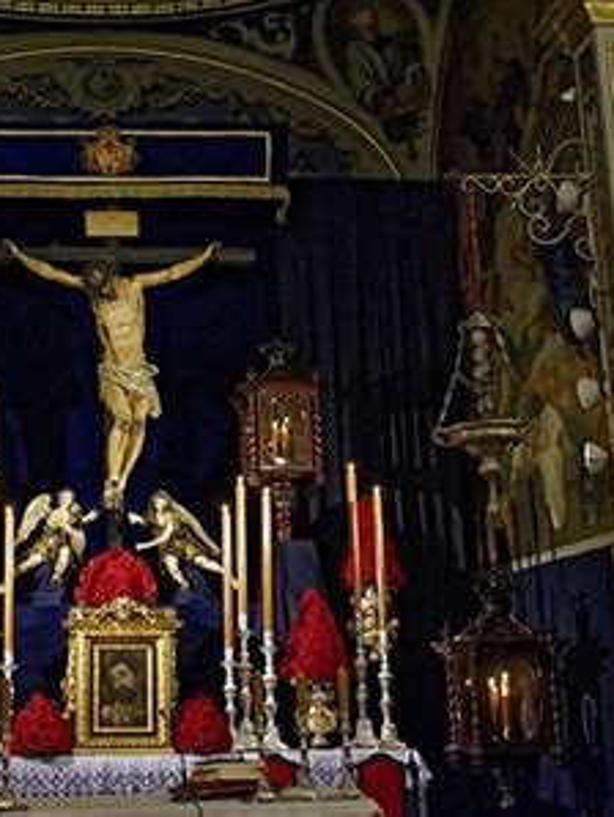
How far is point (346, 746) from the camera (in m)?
5.254
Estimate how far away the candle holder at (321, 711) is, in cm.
735.2
